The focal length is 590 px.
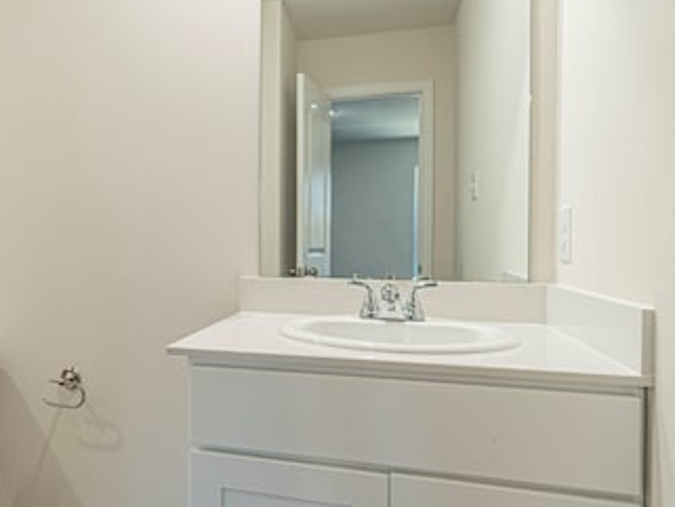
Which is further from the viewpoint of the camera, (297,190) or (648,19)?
(297,190)

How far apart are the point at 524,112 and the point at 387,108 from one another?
341mm

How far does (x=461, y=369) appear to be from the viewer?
111 cm

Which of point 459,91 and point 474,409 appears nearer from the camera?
point 474,409

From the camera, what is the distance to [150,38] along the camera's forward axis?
1719 millimetres

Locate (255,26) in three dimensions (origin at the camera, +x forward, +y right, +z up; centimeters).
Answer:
(169, -25, 65)

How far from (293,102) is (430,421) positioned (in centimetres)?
100

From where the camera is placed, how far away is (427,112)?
1708 millimetres

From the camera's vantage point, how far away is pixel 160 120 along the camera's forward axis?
172 cm

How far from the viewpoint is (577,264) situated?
4.85 ft

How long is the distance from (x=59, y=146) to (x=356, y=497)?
1.37 m

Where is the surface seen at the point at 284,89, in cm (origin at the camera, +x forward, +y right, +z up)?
(171, -16, 47)

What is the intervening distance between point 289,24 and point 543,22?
2.13 ft

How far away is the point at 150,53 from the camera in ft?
5.64

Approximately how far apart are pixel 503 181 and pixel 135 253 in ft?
3.45

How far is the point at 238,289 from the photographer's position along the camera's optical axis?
66.7 inches

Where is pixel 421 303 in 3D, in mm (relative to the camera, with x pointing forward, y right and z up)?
(1661, 207, -137)

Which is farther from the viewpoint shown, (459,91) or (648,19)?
(459,91)

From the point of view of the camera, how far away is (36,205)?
1.76 metres

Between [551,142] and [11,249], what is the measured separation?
63.7 inches

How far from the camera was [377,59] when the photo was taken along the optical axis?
5.65 feet
